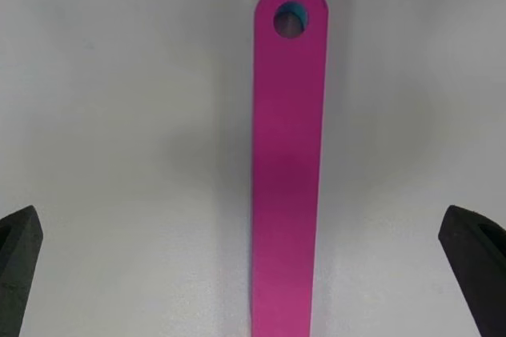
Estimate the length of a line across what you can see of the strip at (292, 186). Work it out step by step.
Actual size ~ 2.0 cm
Endpoints: (252, 185), (318, 188)
Apparent size = sqrt((318 - 252)**2 + (188 - 185)**2) = 66 px
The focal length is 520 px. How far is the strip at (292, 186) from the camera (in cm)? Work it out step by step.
Distance = focal length * actual size / apparent size = 520 * 2.0 / 66 = 15.8 cm
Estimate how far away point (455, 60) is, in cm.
15.4
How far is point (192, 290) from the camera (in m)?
0.18
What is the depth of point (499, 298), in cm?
9.7
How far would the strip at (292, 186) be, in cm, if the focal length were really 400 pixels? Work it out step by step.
Distance = focal length * actual size / apparent size = 400 * 2.0 / 66 = 12.1 cm
